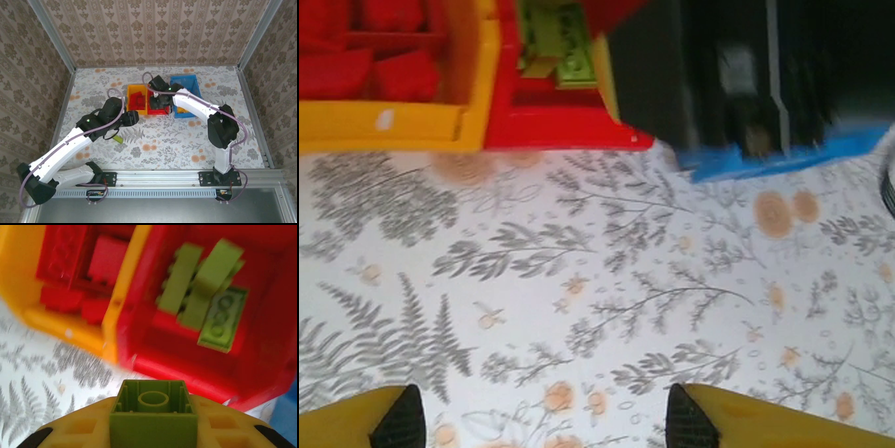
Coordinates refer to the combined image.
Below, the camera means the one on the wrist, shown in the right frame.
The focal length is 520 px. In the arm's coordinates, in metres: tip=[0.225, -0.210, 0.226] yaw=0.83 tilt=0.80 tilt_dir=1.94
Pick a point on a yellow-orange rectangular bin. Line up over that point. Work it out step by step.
Yellow-orange rectangular bin: pixel (361, 130)
Spot straight below the gripper: (385, 370)
Offset right in the picture ≈ -0.025 m
Offset up in the picture ≈ 0.122 m
Picture right, in the arm's axes = (cos(yaw), sin(yaw)) = (cos(0.83), sin(0.83)) = (0.675, 0.738)
Picture up, in the arm's axes = (-sin(yaw), cos(yaw)) = (-0.738, 0.675)
Move = offset right × picture right + offset up × picture up = -0.025 × (0.675, 0.738) + 0.122 × (-0.738, 0.675) = (-0.107, 0.064) m
Goal = tip + move = (0.225, -0.210) + (-0.107, 0.064) = (0.118, -0.146) m
Distance to move = √((-0.107)² + 0.064²) = 0.125 m
Lined up before moving (within 0.02 m)? 0.125 ≥ 0.02, so no
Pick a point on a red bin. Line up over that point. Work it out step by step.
Red bin: pixel (563, 130)
Spot straight below the gripper: (385, 370)
Offset right in the picture ≈ 0.092 m
Offset up in the picture ≈ 0.140 m
Picture right, in the arm's axes = (cos(yaw), sin(yaw)) = (cos(0.83), sin(0.83)) = (0.675, 0.738)
Picture up, in the arm's axes = (-sin(yaw), cos(yaw)) = (-0.738, 0.675)
Move = offset right × picture right + offset up × picture up = 0.092 × (0.675, 0.738) + 0.140 × (-0.738, 0.675) = (-0.041, 0.162) m
Goal = tip + move = (0.225, -0.210) + (-0.041, 0.162) = (0.184, -0.048) m
Distance to move = √((-0.041)² + 0.162²) = 0.167 m
Lined up before moving (within 0.02 m)? 0.167 ≥ 0.02, so no
